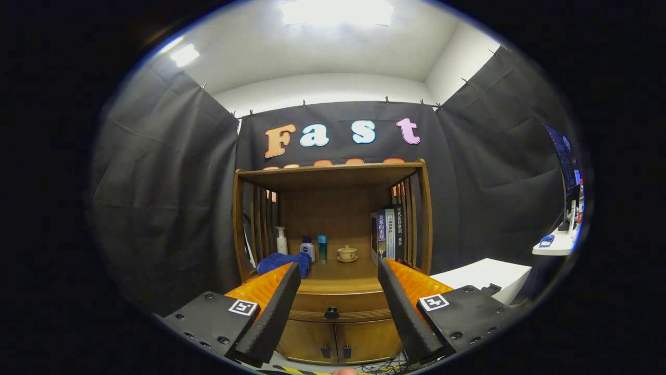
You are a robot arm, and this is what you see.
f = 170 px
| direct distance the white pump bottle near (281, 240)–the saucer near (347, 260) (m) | 0.302 |
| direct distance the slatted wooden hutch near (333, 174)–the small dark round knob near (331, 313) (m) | 0.461 |
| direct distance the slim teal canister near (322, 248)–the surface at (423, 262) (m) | 0.422 |
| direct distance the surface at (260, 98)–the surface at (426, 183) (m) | 2.222 |
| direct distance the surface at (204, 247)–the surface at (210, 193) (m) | 0.453 |
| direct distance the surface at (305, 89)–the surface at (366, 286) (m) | 2.247 |
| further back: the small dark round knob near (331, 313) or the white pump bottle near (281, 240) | white pump bottle |
